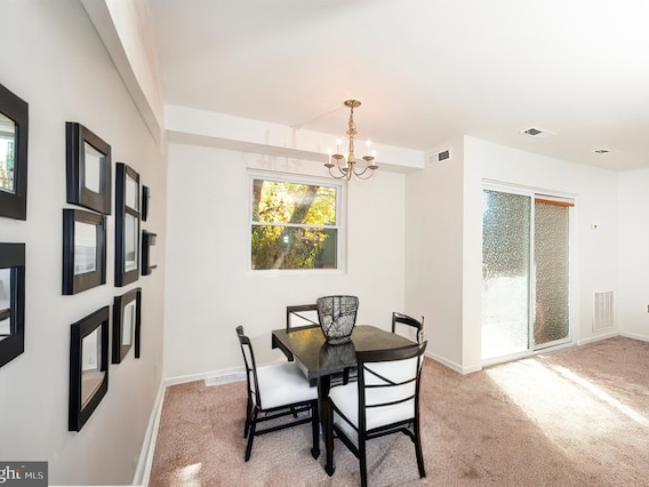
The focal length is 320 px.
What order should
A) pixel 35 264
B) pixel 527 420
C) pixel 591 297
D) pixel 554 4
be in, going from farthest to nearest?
pixel 591 297 > pixel 527 420 > pixel 554 4 > pixel 35 264

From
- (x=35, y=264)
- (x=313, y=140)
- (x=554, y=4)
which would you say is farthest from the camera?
(x=313, y=140)

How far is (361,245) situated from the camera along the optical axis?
4.16m

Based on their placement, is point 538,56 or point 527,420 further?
point 527,420

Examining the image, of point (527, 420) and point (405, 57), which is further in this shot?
point (527, 420)

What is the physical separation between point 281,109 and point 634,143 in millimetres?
4096

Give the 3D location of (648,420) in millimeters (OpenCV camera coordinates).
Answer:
(2643, 1439, 2532)

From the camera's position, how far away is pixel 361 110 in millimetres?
2953

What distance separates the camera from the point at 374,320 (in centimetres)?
421

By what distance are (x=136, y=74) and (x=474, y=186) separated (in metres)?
3.30

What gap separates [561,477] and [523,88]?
273 centimetres

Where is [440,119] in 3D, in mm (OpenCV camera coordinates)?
(1148, -1223, 3131)

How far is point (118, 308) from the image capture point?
1496mm

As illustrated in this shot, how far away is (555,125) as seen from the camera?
10.4 ft

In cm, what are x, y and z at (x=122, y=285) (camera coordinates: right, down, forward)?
(-96, 20, 157)

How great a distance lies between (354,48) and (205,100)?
4.84 feet

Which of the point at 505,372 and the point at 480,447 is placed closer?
the point at 480,447

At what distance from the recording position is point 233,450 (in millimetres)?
2196

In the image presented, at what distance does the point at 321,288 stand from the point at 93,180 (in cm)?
295

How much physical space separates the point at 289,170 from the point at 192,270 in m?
1.52

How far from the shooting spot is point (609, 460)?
6.80 feet

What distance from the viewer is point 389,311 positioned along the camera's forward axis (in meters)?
4.31

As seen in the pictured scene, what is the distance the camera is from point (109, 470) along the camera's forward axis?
138 cm
